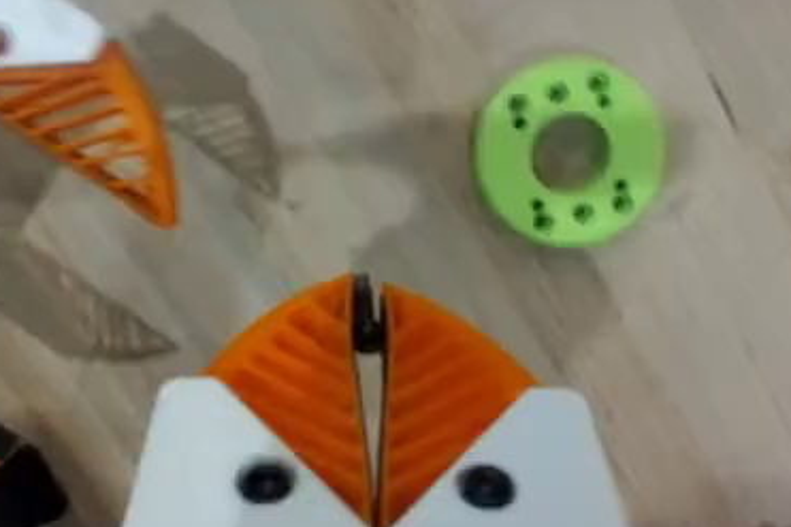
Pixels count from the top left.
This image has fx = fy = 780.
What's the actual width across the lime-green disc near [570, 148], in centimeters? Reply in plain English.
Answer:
Close to 8.7cm.
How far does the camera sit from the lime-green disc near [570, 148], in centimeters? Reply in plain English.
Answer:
I'd estimate 38.4cm.
